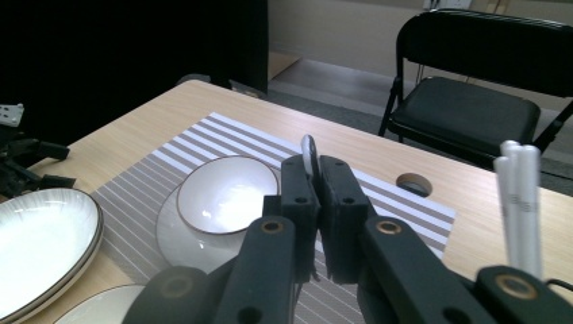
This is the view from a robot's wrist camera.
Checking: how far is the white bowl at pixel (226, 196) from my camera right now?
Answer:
approx. 0.366 m
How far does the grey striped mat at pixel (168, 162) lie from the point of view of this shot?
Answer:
approx. 0.480 m
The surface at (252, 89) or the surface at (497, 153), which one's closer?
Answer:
the surface at (497, 153)
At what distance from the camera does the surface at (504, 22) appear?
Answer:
approx. 0.621 m
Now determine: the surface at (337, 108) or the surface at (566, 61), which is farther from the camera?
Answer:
the surface at (337, 108)
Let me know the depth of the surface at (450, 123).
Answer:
approx. 0.900 m
